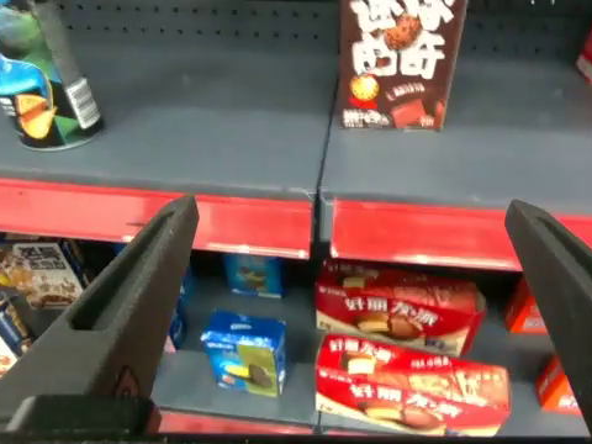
For the red edge strip versus the blue packet, closer to the camera is the red edge strip.
In reality, the blue packet is 4.1 in wide.
Straight-line distance, the blue packet to the red edge strip: 11.0 in.
